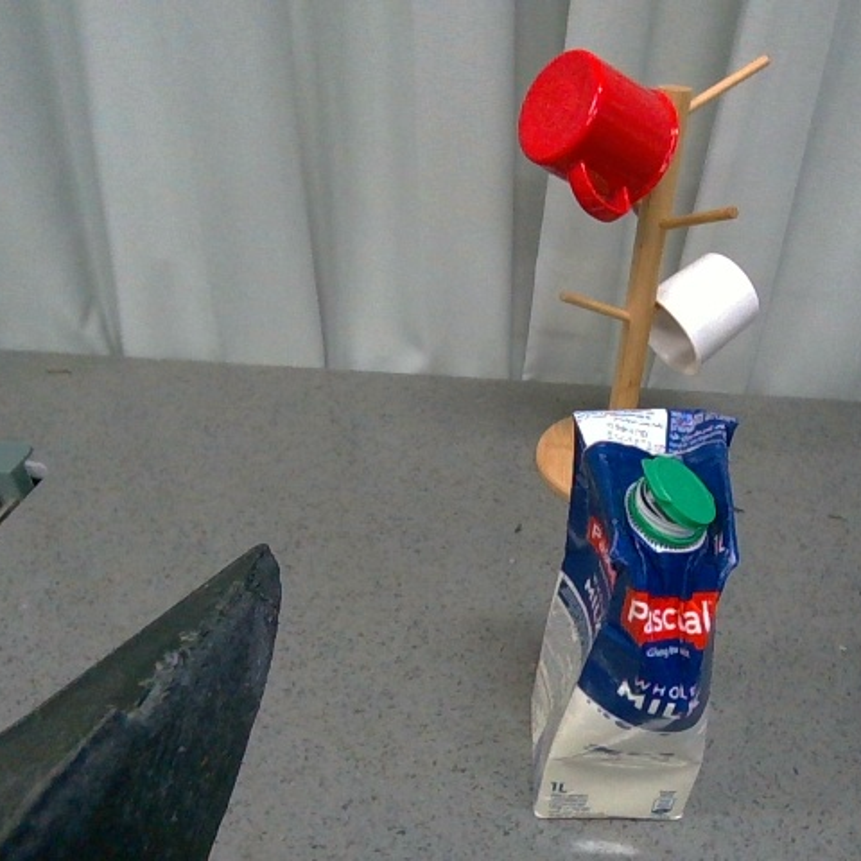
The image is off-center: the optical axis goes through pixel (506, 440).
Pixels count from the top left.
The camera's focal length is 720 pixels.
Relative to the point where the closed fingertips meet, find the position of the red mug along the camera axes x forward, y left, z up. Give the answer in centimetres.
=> (29.2, -4.2, 19.0)
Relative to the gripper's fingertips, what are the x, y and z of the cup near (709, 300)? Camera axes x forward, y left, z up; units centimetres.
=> (41.2, -13.5, 12.0)
